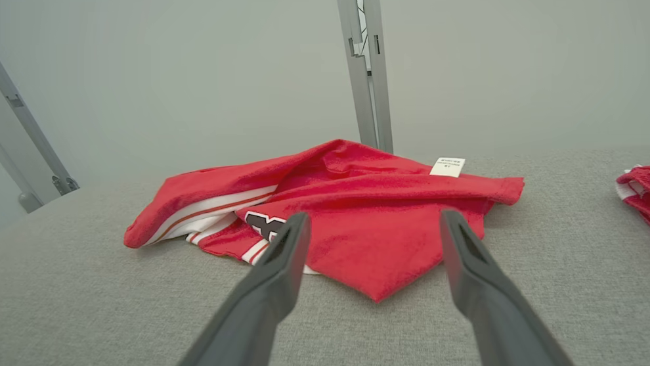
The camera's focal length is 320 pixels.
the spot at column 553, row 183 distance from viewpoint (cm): 31
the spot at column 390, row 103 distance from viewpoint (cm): 71
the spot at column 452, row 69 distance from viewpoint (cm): 63
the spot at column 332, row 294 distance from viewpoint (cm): 24
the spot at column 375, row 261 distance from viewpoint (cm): 23
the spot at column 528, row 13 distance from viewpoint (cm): 55
